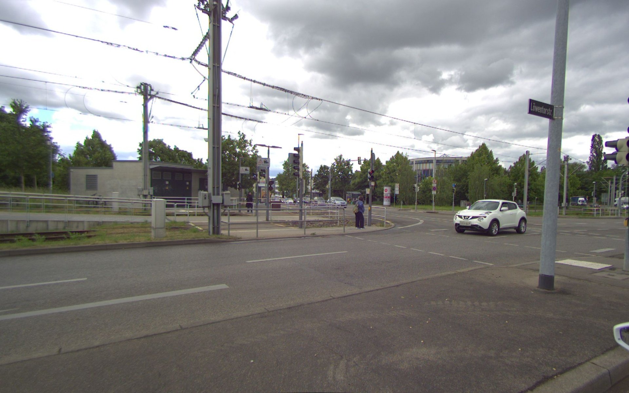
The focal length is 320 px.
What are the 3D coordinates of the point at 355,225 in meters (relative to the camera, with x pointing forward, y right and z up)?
(15.51, 1.85, -1.24)

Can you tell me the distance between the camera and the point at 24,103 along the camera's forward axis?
82.7ft

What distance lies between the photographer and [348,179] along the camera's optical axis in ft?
258

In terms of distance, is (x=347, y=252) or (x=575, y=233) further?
(x=575, y=233)

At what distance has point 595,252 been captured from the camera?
9097 mm

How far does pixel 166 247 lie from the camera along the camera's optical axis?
865 centimetres

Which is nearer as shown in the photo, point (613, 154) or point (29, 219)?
point (613, 154)

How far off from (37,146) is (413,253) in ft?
104

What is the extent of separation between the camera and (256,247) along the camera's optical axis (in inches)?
348

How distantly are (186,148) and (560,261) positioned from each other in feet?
205

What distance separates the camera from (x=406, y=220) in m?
20.6

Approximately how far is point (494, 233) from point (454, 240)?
3.61 meters

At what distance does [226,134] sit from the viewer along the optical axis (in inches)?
1250

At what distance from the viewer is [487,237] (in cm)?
1242

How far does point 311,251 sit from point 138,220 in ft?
34.6

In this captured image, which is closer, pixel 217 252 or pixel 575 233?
pixel 217 252

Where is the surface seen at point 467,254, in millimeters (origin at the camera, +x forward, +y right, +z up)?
(8477, 3953, -1400)

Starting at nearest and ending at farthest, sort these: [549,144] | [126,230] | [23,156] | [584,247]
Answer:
[549,144] → [584,247] → [126,230] → [23,156]

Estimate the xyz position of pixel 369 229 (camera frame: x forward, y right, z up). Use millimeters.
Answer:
(14416, 2365, -1297)

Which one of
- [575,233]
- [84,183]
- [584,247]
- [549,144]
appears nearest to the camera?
[549,144]

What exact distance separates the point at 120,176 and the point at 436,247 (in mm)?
27122

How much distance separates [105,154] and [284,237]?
39772mm

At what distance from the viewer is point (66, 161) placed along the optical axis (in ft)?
109
